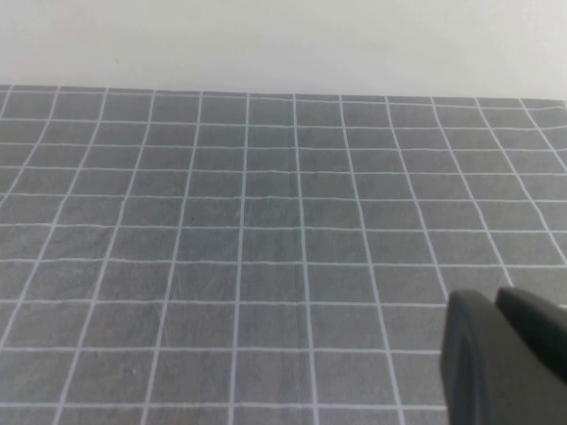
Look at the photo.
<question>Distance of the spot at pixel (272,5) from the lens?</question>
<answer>58.0 cm from the camera.</answer>
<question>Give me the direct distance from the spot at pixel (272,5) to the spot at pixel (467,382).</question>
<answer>About 53.8 cm.</answer>
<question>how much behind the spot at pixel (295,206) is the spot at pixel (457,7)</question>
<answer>Just about 10.6 cm.</answer>
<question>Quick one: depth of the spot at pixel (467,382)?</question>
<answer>About 9.8 cm from the camera.</answer>
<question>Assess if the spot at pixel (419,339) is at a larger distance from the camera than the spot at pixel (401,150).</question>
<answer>no</answer>
